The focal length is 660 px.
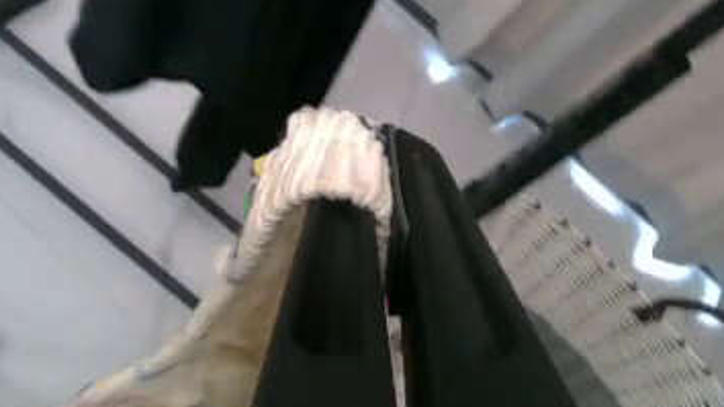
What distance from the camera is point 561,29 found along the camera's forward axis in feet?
4.105

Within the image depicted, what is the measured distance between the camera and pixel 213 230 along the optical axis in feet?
3.453

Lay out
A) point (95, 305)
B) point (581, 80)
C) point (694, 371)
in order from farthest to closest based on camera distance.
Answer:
point (581, 80)
point (95, 305)
point (694, 371)

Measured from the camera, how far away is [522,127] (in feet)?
4.841

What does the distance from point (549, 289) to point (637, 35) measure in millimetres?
642

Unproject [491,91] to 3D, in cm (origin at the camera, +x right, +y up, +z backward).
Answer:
(27.4, 24.1, -142.3)

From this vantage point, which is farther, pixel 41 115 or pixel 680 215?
pixel 680 215

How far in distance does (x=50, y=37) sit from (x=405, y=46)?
0.722m

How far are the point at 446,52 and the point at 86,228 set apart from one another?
32.70 inches

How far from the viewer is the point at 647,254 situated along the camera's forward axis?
58.49 inches

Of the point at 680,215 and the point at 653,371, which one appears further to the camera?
the point at 680,215

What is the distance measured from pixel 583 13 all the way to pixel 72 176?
92.2 cm

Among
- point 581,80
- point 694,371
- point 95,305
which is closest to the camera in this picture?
point 694,371

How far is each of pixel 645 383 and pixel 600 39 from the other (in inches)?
26.57

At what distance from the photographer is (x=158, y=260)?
992 mm

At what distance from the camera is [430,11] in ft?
4.748

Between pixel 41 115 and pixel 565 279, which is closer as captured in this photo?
pixel 565 279

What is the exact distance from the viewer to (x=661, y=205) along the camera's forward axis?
1475mm

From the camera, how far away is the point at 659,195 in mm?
1462

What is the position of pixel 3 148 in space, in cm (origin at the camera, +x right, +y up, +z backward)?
(-53.5, 8.2, -95.1)

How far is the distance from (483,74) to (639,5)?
0.373m

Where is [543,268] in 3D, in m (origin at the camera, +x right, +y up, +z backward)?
(0.218, -0.078, -0.826)

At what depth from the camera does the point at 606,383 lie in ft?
2.799
